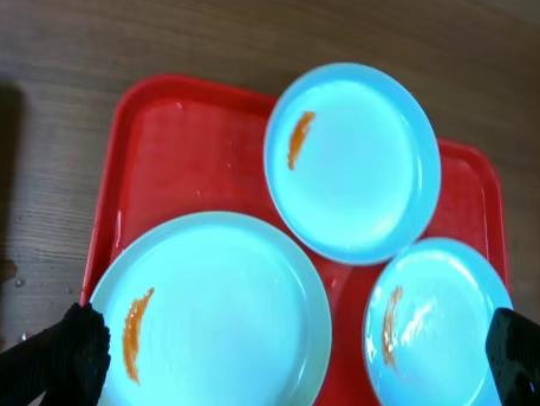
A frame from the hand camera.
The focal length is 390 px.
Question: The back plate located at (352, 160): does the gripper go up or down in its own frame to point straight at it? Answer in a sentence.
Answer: The gripper should go down.

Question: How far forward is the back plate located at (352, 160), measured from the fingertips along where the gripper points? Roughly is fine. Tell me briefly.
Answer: 28 cm or so.

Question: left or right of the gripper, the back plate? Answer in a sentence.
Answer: I'm going with right.

